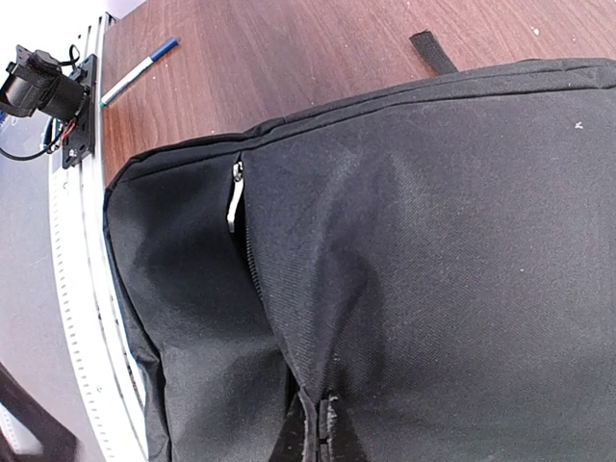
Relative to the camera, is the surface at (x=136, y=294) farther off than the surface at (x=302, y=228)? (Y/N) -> Y
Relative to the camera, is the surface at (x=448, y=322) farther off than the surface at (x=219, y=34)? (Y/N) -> N
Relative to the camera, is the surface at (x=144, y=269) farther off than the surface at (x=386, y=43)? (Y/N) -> N
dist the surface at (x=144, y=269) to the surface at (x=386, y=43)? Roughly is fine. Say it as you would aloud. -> Twenty-nine centimetres
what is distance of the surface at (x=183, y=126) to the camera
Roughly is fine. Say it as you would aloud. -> Thirty-three centimetres
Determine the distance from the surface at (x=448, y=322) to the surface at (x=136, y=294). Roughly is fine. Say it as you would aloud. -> Eighteen centimetres
